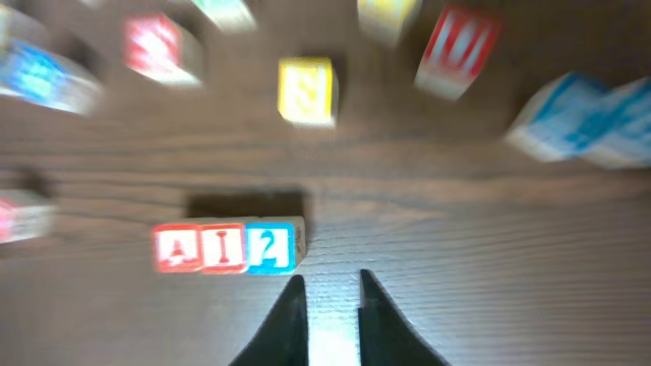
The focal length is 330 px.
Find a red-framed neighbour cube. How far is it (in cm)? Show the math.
Pixel: (177, 237)
Opposite edges: (178, 224), (178, 271)
Size in pixels = 271 - 224 = 47 px
True size ≈ 3.0 cm
Depth = focal length · true size / size in pixels = 330 · 3.0 / 47 = 21.1 cm
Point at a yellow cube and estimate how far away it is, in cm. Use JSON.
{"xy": [308, 77], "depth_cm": 18.9}
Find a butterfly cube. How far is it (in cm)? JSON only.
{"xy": [164, 50], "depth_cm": 20.5}
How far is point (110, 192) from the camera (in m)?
0.249
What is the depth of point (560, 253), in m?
0.195
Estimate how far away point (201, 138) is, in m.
0.235
